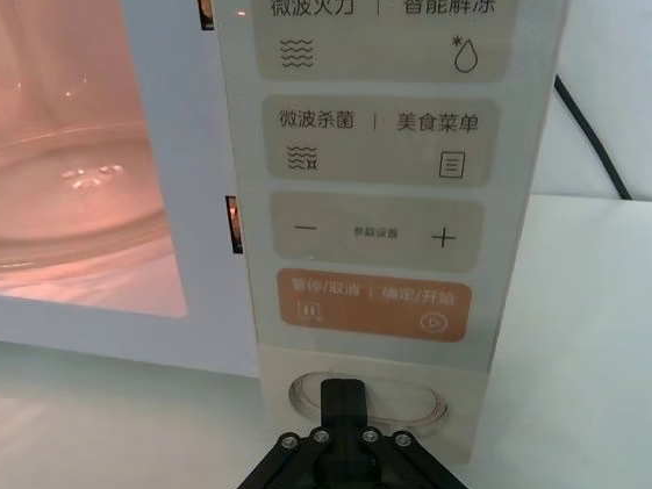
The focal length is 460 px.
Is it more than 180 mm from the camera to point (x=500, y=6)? no
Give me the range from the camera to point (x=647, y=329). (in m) 0.265
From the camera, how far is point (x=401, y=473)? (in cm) 13.3
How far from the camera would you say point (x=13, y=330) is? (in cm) 23.3
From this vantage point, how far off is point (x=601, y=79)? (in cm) 35.6
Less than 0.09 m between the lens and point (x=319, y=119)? no
